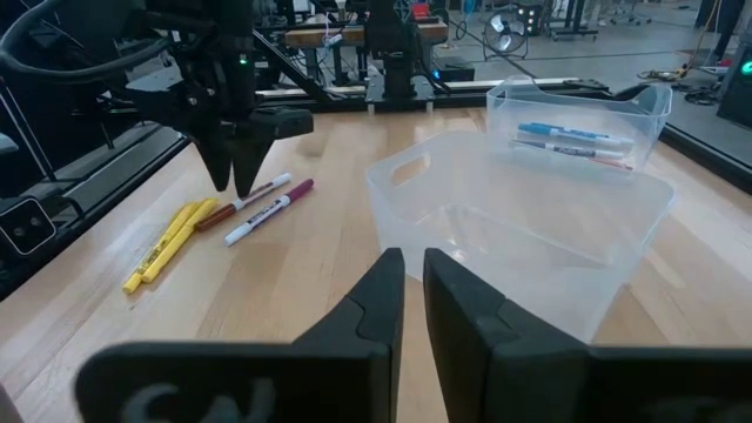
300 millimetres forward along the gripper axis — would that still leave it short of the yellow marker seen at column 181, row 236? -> No
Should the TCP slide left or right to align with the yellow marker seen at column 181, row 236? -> Left for the yellow marker seen at column 181, row 236.
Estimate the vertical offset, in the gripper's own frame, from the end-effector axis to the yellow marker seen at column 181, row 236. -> The gripper should go 101 millimetres down.
